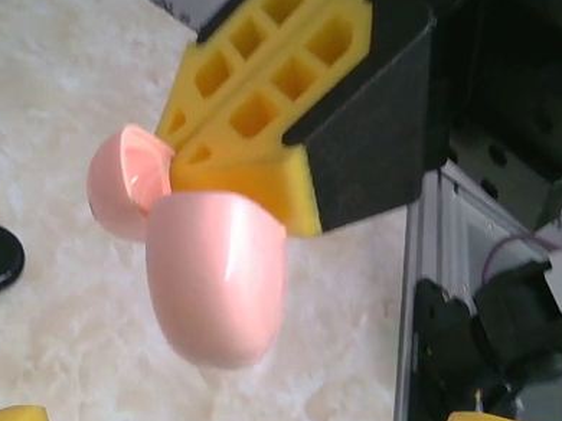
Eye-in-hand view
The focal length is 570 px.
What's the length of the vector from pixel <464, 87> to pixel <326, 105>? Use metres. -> 0.046m
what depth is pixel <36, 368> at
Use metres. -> 0.336m
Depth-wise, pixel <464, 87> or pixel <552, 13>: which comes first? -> Pixel <552, 13>
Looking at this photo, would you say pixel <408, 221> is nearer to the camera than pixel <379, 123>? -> No
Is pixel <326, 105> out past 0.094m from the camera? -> Yes
